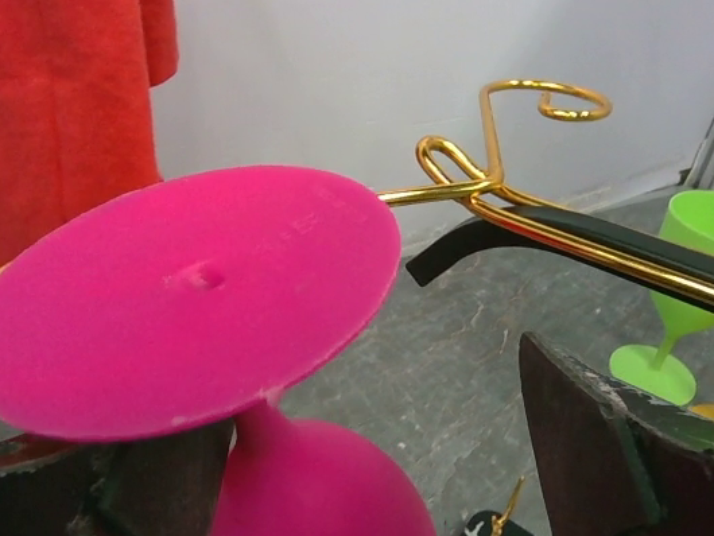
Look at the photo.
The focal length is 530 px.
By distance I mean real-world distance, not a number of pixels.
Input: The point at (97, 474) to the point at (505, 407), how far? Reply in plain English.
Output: The vector from the point at (97, 474) to the point at (505, 407) has a length of 399 mm.
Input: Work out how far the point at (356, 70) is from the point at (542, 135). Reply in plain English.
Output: The distance separating the point at (356, 70) and the point at (542, 135) is roughly 257 mm.
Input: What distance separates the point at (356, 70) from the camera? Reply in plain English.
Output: The estimated depth of the point at (356, 70) from the camera is 466 mm.
